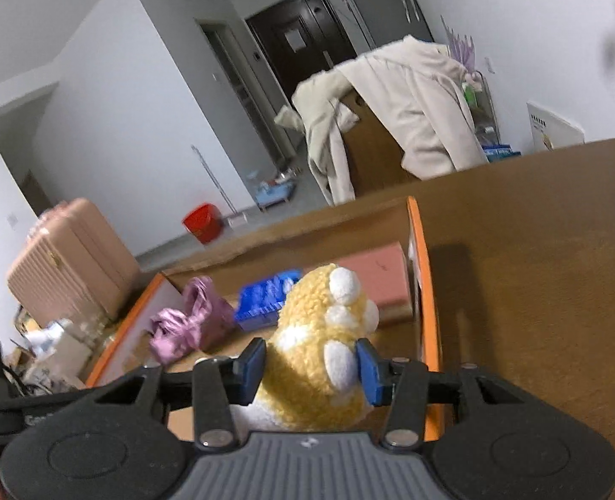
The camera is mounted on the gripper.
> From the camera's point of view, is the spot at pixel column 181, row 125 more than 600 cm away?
nope
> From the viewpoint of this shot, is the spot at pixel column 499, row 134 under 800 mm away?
nope
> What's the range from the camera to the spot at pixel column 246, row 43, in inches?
about 140.2 in
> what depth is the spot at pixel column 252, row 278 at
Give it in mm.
about 353 mm
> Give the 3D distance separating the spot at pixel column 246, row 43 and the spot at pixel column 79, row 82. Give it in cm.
about 225.9 cm
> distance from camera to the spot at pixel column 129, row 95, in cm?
about 229.4 cm
